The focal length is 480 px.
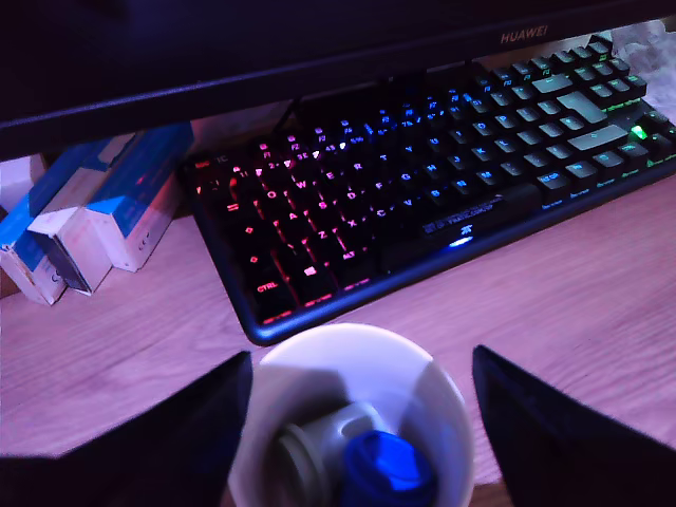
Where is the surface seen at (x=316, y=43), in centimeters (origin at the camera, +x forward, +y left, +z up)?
(21.1, 1.1, 9.4)

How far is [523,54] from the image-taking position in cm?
38.8

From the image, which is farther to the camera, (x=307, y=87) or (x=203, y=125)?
(x=203, y=125)

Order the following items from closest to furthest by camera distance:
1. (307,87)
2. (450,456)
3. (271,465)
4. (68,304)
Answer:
(450,456) → (271,465) → (307,87) → (68,304)

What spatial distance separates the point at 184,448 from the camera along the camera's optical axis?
0.089 metres

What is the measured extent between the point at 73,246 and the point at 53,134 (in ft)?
0.262

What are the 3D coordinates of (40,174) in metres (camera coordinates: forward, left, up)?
(0.277, 0.173, 0.048)

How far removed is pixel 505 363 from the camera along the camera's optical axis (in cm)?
11.4

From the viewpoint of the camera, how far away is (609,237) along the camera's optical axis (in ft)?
1.059

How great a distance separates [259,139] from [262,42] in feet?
0.345

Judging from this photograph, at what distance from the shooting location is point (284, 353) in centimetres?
17.6

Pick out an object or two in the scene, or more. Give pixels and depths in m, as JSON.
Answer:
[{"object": "blue capsule", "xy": [385, 469], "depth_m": 0.183}, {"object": "keyboard", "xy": [444, 180], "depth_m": 0.294}, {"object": "grey capsule", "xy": [313, 443], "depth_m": 0.195}, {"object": "coffee cup", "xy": [444, 407], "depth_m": 0.173}]

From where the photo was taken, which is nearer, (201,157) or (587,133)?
(201,157)

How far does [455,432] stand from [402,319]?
0.115 meters

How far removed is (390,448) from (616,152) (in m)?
0.260

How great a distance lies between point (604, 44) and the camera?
1.410 feet

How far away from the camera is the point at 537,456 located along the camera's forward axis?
3.56 inches

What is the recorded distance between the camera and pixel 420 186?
289 mm
